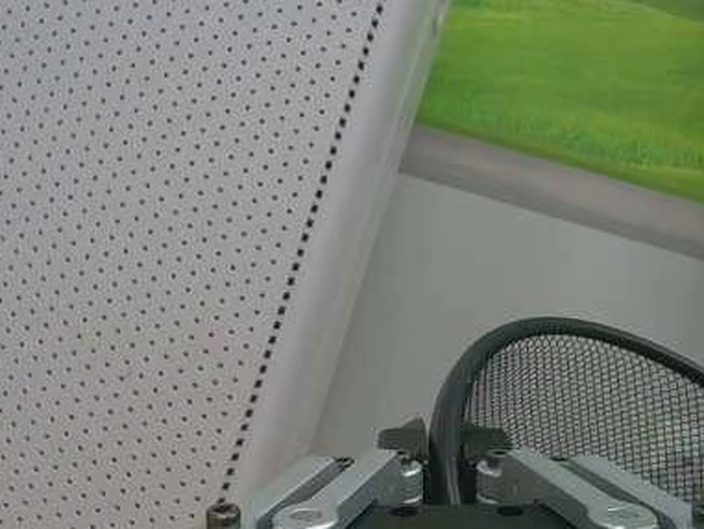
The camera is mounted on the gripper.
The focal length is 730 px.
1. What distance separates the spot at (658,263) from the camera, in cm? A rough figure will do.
111 centimeters
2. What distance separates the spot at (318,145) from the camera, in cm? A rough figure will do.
67 centimeters
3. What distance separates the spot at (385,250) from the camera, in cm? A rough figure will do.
117 centimeters
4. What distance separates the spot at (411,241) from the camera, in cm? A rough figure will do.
117 centimeters
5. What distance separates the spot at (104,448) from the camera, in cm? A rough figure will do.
67 centimeters
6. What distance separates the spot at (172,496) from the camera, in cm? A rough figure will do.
66 centimeters
